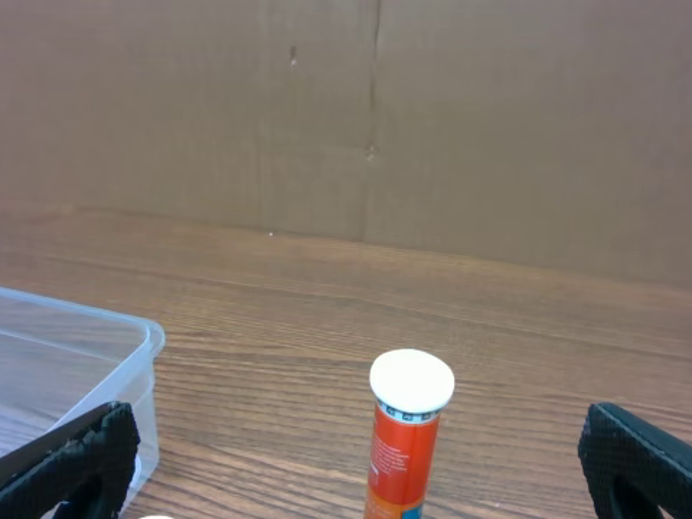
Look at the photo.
Measured from the camera, the spot at (366, 268) is 58.1 cm away.
From the viewpoint of this photo, the spot at (653, 281) is 58.5 cm away.
From the lens, the spot at (636, 258) is about 58.5 cm away.
The distance between the lens and the spot at (629, 103) is 51.3 cm.
The camera sees the spot at (462, 212) at a depth of 60.7 cm.
Straight-line distance, the spot at (636, 258) to the spot at (462, 212): 22.7 cm.
